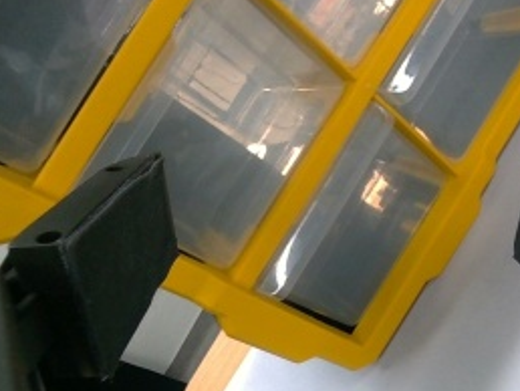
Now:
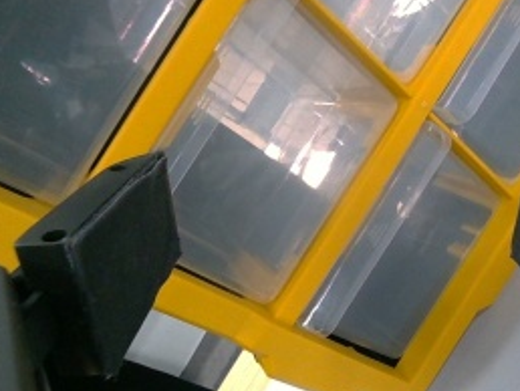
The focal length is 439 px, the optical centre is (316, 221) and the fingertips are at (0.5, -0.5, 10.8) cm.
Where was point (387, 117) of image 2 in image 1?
[335, 99]
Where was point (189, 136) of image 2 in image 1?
[146, 112]
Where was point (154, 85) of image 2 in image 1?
[114, 65]
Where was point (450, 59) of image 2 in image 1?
[392, 45]
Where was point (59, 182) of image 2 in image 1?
[28, 153]
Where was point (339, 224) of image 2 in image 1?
[291, 196]
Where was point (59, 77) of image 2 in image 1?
[29, 60]
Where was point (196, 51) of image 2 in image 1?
[153, 34]
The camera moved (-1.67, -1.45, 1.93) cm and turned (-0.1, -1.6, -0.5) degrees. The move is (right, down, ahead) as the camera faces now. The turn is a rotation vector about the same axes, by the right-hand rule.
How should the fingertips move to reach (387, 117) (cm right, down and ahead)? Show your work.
Same point in image 1: (335, 99)
Lens distortion: small
Without the rotation = (335, 99) rotated by (0.1, 1.6, 0.5) degrees = (348, 98)
Disparity in x = 348 - 387 = -39 px
Pixels from centre = 348 - 316 = 32 px
Depth = (focal length * move right - pixels from centre * move ahead) / disparity = (439 * (-1.67) - 32 * 1.93) / (-39) = (-733.13 - 61.76) / (-39) = -794.89 / (-39) = 20.4 cm
Right of the camera = (x - centre x) * depth / focal length = (387 - 316) * 20.4 / 439 = 3.3 cm
Down from the camera = (y - centre y) * depth / focal length = (117 - 221) * 20.4 / 439 = -4.8 cm
Offset = (right, down, depth) - fingertips = (3.3, -4.8, 20.4) - (0.5, -0.5, 10.8) = (2.8, -4.3, 9.6) cm
Between the fingers? no
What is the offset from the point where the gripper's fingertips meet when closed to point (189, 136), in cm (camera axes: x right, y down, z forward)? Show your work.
Same point in image 1: (146, 112)
Lens distortion: small
Without the rotation = (146, 112) rotated by (0.1, 1.6, 0.5) degrees = (161, 111)
Disparity in x = 161 - 189 = -28 px
Pixels from centre = 161 - 316 = -155 px
Depth = (focal length * move right - pixels from centre * move ahead) / disparity = (439 * (-1.67) - (-155) * 1.93) / (-28) = (-733.13 - (-299.15)) / (-28) = -433.98 / (-28) = 15.5 cm
Right of the camera = (x - centre x) * depth / focal length = (189 - 316) * 15.5 / 439 = -4.5 cm
Down from the camera = (y - centre y) * depth / focal length = (136 - 221) * 15.5 / 439 = -3.0 cm
Offset = (right, down, depth) - fingertips = (-4.5, -3.0, 15.5) - (0.5, -0.5, 10.8) = (-5.0, -2.5, 4.7) cm
Between the fingers? no
